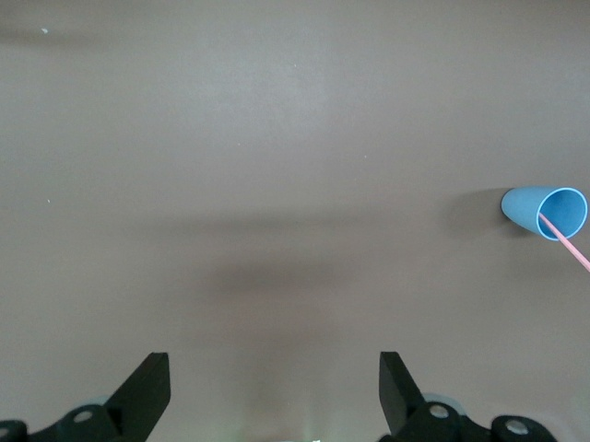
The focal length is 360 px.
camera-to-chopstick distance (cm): 52.0
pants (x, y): Pants not visible
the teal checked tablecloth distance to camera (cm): Teal checked tablecloth not visible
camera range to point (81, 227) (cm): 57.9
